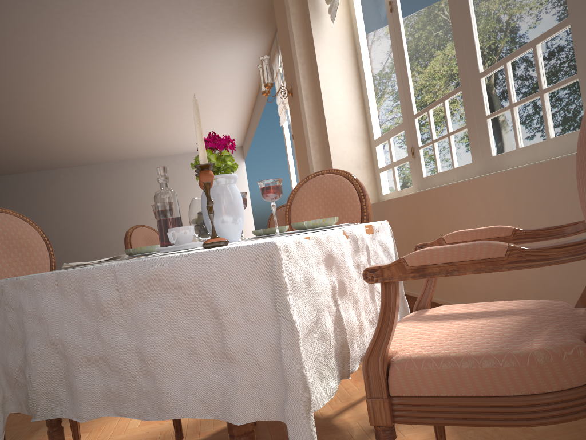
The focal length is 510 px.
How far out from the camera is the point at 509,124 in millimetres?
2338

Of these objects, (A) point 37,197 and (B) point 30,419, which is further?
(A) point 37,197

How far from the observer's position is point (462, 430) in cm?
157

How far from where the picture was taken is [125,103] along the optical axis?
11.3 metres

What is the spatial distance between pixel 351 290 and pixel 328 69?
11.2 ft

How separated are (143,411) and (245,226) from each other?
698 inches

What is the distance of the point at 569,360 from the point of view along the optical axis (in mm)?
849

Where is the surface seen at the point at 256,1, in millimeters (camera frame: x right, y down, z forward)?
(-529, -3219, 7275)

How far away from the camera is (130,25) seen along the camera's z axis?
7439mm

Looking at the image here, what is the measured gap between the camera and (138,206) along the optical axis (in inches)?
712

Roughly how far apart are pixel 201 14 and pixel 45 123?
6.33 m

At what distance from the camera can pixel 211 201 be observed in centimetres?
106

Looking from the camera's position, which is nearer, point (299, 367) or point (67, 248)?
point (299, 367)

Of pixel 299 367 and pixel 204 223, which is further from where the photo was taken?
pixel 204 223

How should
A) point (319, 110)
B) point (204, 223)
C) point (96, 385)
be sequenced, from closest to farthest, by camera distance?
point (96, 385), point (204, 223), point (319, 110)

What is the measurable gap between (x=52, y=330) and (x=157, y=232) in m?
3.52

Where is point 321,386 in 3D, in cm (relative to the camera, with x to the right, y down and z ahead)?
(5, 29, 93)

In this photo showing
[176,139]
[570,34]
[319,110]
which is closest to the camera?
[570,34]

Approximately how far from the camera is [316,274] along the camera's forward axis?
3.18 feet

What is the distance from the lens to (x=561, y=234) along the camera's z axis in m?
1.21

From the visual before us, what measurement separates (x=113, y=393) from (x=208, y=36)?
26.5ft

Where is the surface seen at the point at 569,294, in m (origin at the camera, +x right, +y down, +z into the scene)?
(1.01, 0.25, 1.86)

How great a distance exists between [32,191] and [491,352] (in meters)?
19.2
